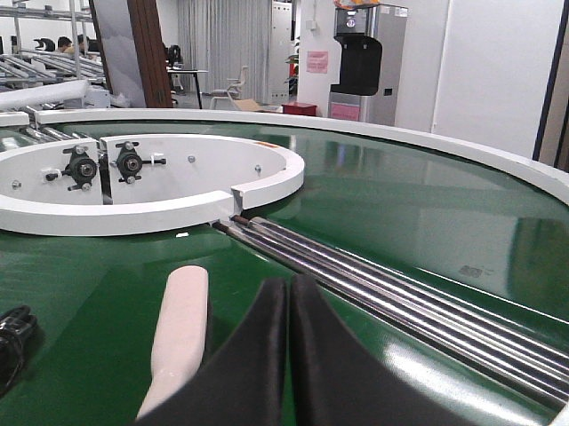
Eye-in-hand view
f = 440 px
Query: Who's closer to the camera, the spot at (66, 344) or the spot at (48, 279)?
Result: That's the spot at (66, 344).
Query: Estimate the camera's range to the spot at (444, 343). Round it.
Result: About 0.42 m from the camera.
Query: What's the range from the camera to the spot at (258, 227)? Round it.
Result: I'd say 0.67 m.
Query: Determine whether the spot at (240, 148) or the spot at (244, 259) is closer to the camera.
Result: The spot at (244, 259) is in front.
